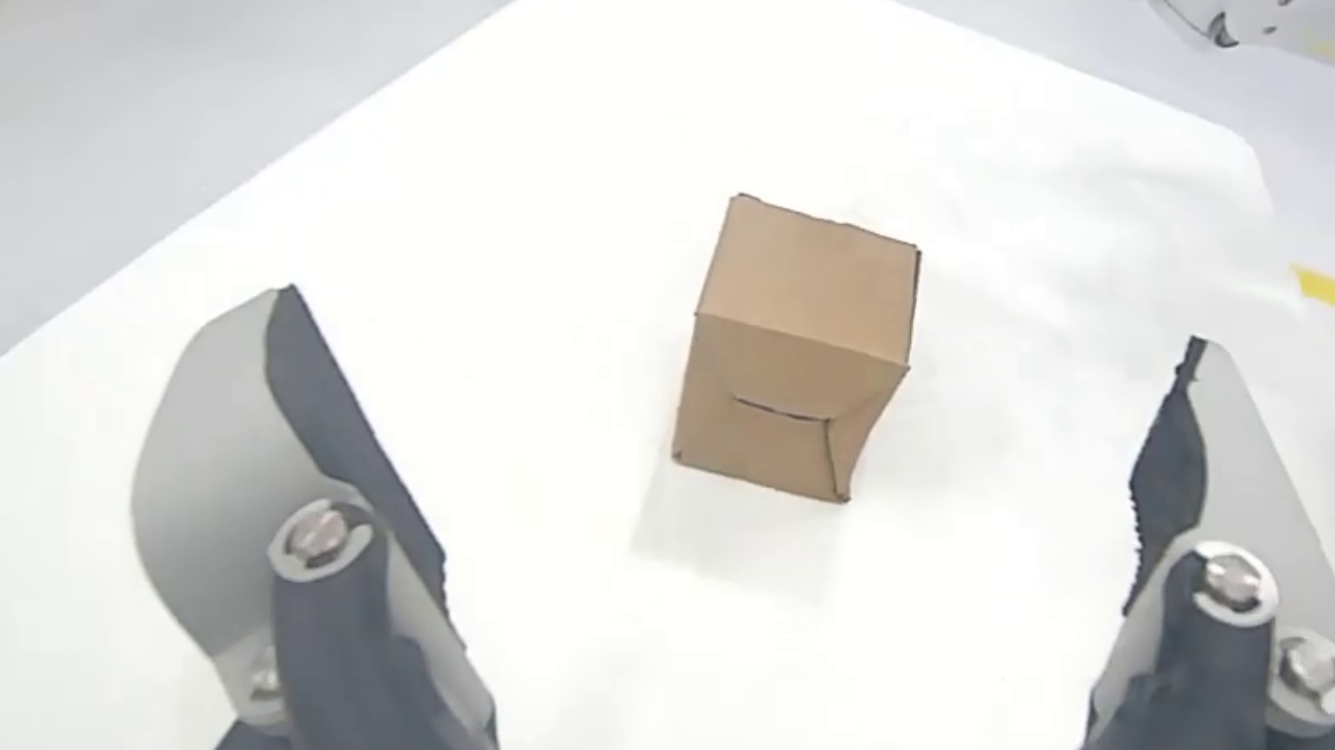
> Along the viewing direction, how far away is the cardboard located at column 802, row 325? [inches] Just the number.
11.2
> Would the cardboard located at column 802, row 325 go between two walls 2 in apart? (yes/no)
no
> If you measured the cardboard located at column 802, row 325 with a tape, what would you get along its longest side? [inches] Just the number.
4.3
